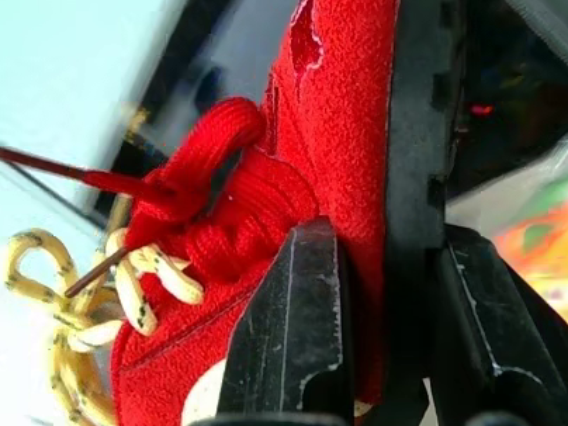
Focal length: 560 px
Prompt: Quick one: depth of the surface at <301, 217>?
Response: Roughly 11.8 centimetres from the viewpoint.

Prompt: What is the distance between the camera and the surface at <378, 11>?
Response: The surface at <378, 11> sits about 9.5 centimetres away.

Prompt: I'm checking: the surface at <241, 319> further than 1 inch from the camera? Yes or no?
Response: Yes

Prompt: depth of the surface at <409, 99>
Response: I'd say 8.9 centimetres.

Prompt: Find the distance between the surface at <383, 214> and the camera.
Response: Around 8.6 centimetres.

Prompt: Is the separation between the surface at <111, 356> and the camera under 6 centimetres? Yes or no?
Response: No

